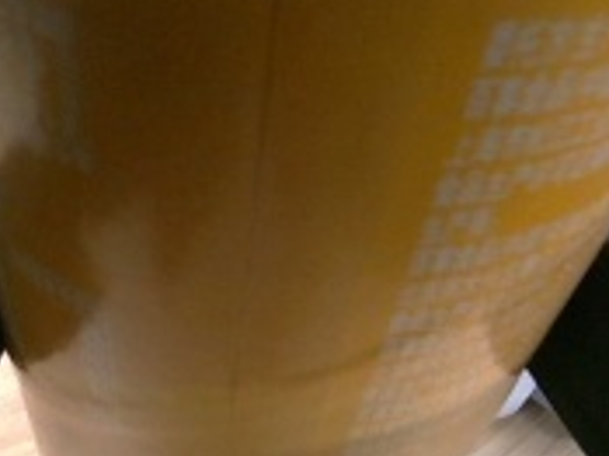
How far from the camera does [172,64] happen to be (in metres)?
0.05

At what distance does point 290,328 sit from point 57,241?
0.02 m

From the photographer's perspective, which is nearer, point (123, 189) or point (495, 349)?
point (123, 189)

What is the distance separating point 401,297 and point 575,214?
0.01 m

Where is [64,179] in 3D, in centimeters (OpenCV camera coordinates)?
(-1.8, -0.4, 5.4)

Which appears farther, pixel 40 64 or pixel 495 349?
pixel 495 349

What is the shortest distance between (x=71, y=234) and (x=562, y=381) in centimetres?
6.8

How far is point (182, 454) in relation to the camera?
0.244ft

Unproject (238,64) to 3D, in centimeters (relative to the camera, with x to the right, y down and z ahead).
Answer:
(-0.4, -1.0, 4.5)

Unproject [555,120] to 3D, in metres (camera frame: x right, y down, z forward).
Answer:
(0.016, -0.007, 0.052)

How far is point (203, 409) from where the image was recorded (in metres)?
0.07

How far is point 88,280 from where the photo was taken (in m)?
0.06

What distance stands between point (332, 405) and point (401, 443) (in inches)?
0.49

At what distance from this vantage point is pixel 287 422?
0.07 metres

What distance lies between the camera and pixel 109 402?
7.2 cm

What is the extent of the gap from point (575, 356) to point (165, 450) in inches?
2.04

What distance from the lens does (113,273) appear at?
60mm

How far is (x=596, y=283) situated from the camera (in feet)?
0.30

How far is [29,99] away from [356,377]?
36mm

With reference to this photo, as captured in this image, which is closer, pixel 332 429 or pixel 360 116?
pixel 360 116

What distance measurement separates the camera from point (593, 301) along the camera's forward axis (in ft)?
0.30
